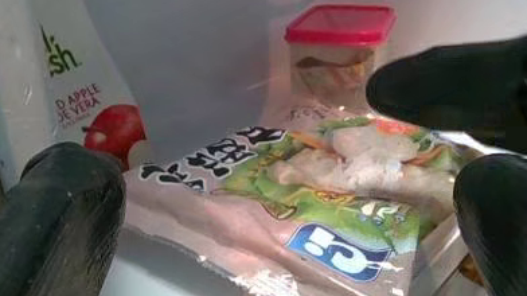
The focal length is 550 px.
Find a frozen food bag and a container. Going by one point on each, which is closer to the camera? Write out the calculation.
Frozen food bag: pixel (315, 207), depth: about 23.9 cm
Container: pixel (335, 39), depth: about 36.2 cm
Compare the depths: 23.9 < 36.2
Answer: frozen food bag
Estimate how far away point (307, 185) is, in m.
0.259
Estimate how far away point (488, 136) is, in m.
0.181
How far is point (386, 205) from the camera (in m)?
0.241
